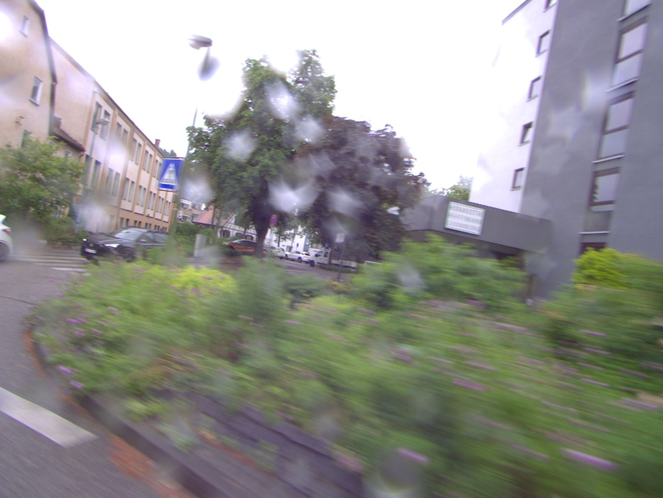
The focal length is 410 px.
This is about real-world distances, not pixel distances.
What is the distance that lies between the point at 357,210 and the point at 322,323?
7.66 m

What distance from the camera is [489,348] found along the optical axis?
3.39m

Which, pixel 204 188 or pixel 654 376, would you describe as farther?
pixel 204 188

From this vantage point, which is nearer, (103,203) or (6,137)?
(6,137)

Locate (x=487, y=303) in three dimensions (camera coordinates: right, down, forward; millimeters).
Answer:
(1708, 576, 4560)

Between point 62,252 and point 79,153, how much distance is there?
40.0ft

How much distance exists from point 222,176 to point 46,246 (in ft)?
37.4

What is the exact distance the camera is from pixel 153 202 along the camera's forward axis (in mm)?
50445

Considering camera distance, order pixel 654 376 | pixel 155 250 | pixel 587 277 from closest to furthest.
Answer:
pixel 654 376 < pixel 155 250 < pixel 587 277

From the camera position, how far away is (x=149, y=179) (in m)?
46.3

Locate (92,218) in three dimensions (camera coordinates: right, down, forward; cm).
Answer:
(-1880, -226, 3122)

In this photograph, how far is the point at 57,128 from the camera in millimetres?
26481

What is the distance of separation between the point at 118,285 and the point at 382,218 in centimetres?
911

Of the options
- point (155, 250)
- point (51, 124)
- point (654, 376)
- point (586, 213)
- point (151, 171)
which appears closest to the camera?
point (654, 376)

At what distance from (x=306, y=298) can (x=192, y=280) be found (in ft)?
7.46

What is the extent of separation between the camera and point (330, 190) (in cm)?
1326

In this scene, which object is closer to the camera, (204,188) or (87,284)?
(87,284)

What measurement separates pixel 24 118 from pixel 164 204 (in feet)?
121

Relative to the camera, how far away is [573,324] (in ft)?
11.7

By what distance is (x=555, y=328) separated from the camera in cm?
371

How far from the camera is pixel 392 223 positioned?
14.6 metres

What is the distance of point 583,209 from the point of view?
55.6ft

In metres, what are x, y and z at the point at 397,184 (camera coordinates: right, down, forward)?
(2.13, -2.04, 13.62)
